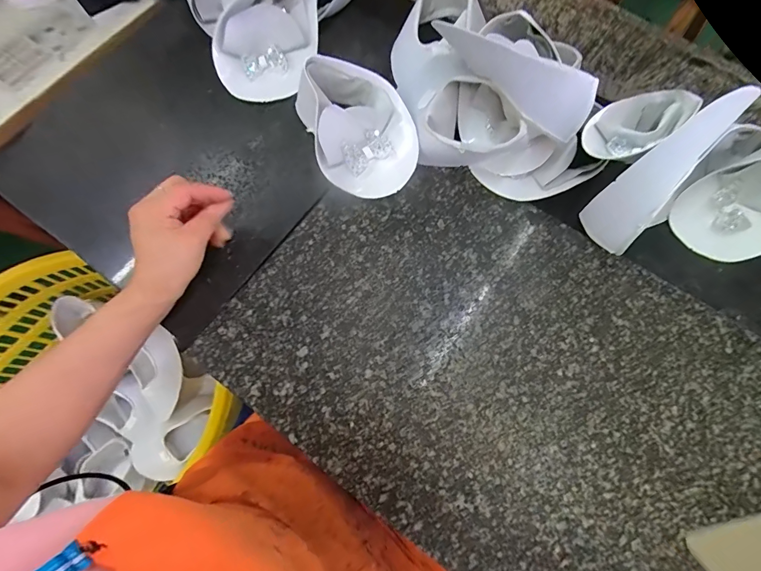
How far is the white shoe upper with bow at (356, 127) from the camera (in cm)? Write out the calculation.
Edges: (318, 55), (377, 200)
True size ≈ 17.9 cm
Size in the image = √((377 - 318)² + (200 - 55)²) = 157 px
Focal length ≈ 380 px
Distance from the camera = focal length · true size / size in the image = 380 · 17.9 / 157 = 43.3 cm
